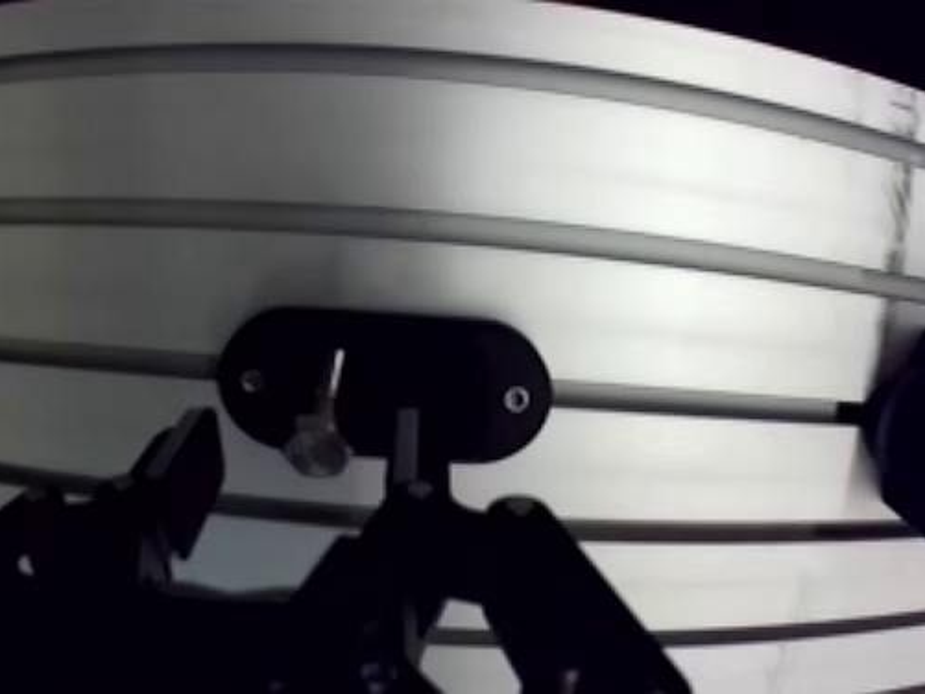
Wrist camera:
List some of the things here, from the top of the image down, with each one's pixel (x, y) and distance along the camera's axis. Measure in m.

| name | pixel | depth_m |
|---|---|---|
| black oval mounting plate | [480, 390] | 0.216 |
| metal bolt | [517, 397] | 0.221 |

